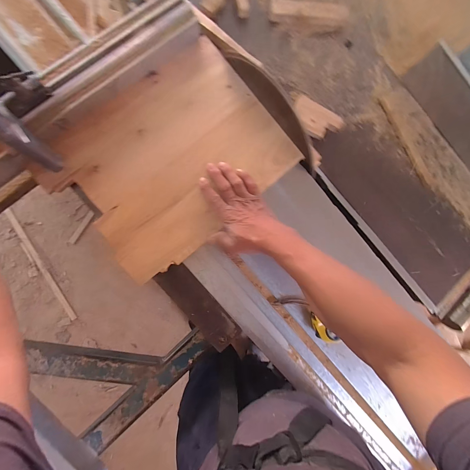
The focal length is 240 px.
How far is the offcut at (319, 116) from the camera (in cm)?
47.9
